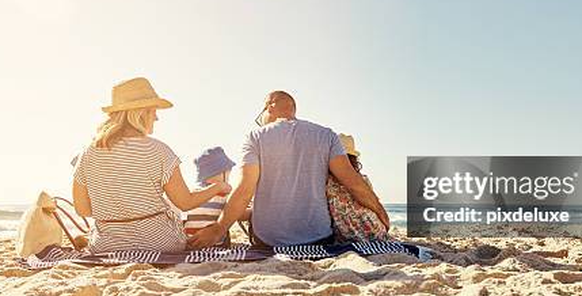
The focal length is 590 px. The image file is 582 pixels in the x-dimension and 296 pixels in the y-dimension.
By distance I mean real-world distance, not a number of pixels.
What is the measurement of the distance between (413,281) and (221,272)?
1.19m

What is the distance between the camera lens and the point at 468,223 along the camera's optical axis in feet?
49.2

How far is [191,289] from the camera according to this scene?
307 cm

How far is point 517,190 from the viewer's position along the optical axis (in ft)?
36.7

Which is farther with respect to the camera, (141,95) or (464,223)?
(464,223)

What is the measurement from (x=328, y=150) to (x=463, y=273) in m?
1.89

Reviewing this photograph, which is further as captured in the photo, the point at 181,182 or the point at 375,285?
the point at 181,182

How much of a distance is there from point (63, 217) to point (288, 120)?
2.12 meters

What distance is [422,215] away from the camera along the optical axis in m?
19.7

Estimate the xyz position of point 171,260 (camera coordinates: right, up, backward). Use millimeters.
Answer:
(-854, -804, -4360)

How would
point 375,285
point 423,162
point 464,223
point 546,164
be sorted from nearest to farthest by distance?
1. point 375,285
2. point 423,162
3. point 546,164
4. point 464,223

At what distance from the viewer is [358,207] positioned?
198 inches

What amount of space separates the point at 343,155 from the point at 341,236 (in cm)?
69

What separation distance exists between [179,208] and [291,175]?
923 millimetres

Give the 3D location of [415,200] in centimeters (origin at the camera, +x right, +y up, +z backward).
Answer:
(173, -73, -812)

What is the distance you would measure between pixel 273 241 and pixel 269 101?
3.94ft

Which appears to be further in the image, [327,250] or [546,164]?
[546,164]

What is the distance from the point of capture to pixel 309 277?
338 centimetres

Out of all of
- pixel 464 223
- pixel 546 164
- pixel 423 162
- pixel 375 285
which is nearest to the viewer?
pixel 375 285

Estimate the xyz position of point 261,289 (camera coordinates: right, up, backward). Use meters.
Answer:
(-0.14, -0.69, -2.92)

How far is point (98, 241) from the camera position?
4.74 metres

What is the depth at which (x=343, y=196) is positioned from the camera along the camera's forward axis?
500cm

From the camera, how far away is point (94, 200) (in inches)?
183
